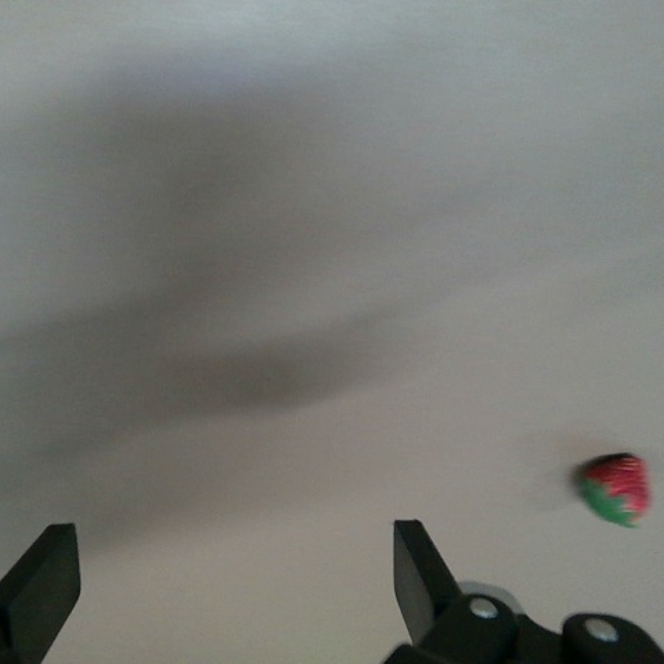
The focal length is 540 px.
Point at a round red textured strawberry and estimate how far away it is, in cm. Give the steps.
Location: (614, 484)
Endpoints: (610, 455), (617, 523)
Span in the image = sqrt((617 - 610)**2 + (523 - 455)**2) = 68 px
Physical span ~ 3.5 cm
Distance from the camera = focal length * physical span / span in the image = 540 * 3.5 / 68 = 27.8 cm
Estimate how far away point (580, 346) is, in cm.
25.7
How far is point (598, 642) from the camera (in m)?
0.09
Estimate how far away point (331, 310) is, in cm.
24.4
